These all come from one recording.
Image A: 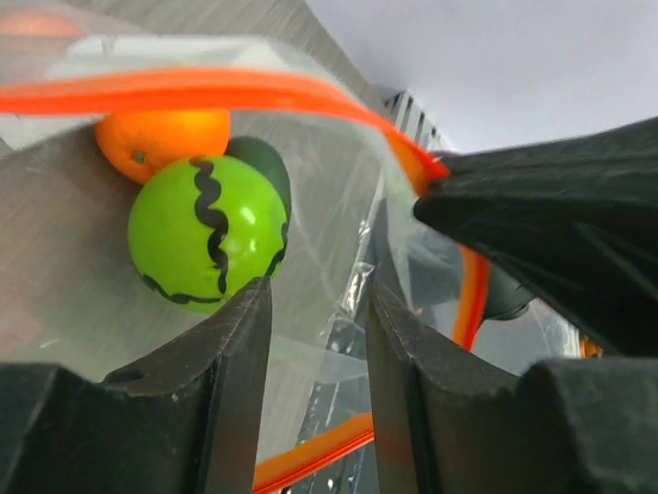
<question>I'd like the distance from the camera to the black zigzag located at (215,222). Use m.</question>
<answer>roughly 0.226m</answer>
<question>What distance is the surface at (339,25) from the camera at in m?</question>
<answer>roughly 0.599m</answer>
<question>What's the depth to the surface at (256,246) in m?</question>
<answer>roughly 0.234m</answer>
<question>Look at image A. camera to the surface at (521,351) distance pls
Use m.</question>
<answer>roughly 0.678m</answer>
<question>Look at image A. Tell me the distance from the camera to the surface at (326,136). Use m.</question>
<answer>roughly 0.474m</answer>
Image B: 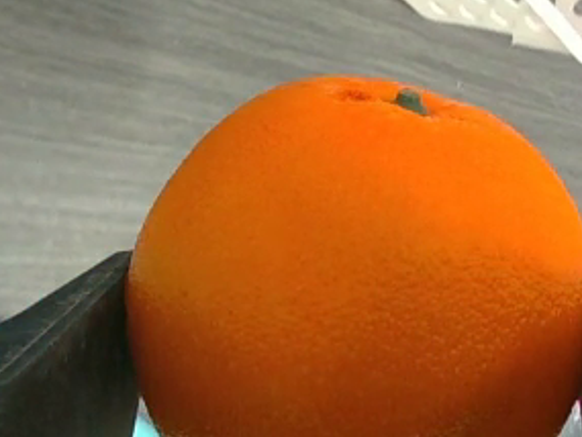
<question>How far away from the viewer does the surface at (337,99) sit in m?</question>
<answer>roughly 0.123m</answer>
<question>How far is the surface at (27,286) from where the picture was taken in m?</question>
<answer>roughly 0.256m</answer>
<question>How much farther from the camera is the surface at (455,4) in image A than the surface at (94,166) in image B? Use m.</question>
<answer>0.291m</answer>
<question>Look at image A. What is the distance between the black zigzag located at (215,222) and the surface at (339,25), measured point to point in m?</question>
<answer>roughly 0.469m</answer>
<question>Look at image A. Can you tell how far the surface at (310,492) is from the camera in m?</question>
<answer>roughly 0.329m</answer>
